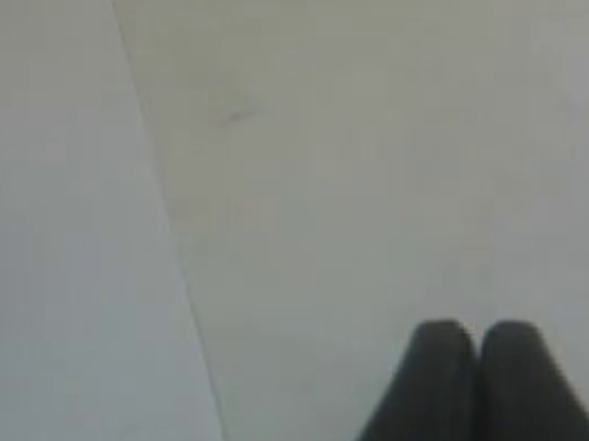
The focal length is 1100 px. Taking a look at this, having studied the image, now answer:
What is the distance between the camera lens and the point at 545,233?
0.36 metres

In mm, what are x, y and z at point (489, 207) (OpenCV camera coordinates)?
(65, -4, 370)

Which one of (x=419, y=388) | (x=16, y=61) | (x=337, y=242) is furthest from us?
(x=16, y=61)

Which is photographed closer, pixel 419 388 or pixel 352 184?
pixel 419 388

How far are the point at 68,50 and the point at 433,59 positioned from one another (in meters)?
0.14

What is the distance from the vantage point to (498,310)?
33.7 centimetres

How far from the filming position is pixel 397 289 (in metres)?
0.35

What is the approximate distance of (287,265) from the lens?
35.5 centimetres

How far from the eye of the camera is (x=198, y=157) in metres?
0.39

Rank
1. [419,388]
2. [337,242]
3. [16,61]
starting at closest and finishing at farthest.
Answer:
[419,388] < [337,242] < [16,61]

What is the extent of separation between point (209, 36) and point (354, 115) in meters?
0.07

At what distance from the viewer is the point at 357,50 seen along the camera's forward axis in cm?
43.6

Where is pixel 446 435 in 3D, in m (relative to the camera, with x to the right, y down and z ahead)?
(0.013, 0.018, 0.092)

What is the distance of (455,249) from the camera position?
356mm

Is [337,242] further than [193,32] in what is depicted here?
No

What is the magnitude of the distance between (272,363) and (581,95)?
0.17 m

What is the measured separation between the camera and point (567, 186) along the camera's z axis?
1.233 feet

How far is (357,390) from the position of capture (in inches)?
12.62

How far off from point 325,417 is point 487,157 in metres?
0.12

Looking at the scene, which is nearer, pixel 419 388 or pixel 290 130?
pixel 419 388

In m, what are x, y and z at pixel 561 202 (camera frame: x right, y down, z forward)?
(0.091, -0.006, 0.370)

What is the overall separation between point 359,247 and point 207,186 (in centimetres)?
5.8

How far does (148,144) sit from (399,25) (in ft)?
0.39
